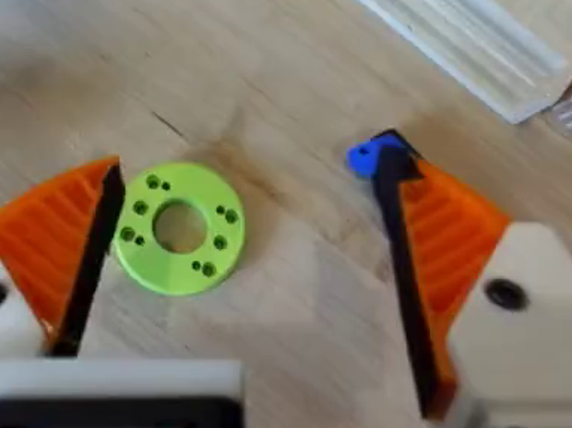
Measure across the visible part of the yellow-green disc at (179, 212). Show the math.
Actual span ≈ 9.0 cm
Endpoints: (179, 163), (179, 294)
Span in the image = 294 − 163 = 131 px
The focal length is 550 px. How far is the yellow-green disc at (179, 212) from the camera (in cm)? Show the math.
Depth = focal length × actual span / span in the image = 550 × 9.0 / 131 = 37.8 cm
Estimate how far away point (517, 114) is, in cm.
44.8
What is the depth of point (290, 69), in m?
0.45
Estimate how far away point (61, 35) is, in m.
0.43
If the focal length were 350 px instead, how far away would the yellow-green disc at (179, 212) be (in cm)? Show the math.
Depth = focal length × actual span / span in the image = 350 × 9.0 / 131 = 24.0 cm
